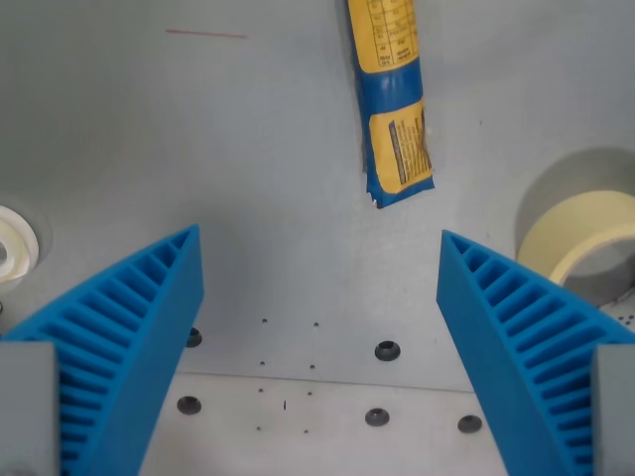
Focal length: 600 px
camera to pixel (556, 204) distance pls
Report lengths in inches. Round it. Looks like 15 inches.
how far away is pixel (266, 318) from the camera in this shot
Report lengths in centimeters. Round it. Pixel (266, 318) sits about 42 centimeters away.
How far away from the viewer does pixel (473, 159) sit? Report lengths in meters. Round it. Estimated at 0.36 meters.
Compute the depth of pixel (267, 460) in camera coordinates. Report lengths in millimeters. Pixel (267, 460) sits about 472 millimeters away.
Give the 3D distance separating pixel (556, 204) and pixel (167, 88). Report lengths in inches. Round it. roughly 10 inches
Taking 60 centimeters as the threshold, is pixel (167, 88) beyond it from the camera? no
